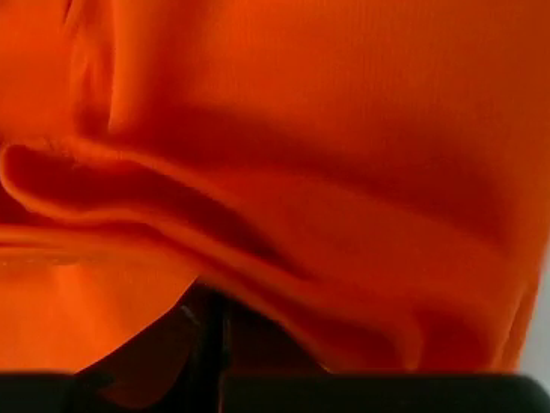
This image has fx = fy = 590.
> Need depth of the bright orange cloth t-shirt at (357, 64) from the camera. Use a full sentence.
The camera is 0.111m from the bright orange cloth t-shirt at (357, 64).
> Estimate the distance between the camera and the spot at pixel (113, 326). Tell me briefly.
0.148m.
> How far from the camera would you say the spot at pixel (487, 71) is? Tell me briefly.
Its depth is about 0.109m.
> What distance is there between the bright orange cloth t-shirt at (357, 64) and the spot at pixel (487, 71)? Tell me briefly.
Roughly 0.024m in a straight line.
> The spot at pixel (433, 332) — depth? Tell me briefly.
Its depth is about 0.126m.
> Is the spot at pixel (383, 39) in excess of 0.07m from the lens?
Yes.
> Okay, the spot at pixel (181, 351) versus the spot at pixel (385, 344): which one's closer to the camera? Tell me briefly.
The spot at pixel (181, 351), I think.
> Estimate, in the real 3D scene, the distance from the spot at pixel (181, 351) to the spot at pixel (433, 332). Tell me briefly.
Straight line: 0.061m.
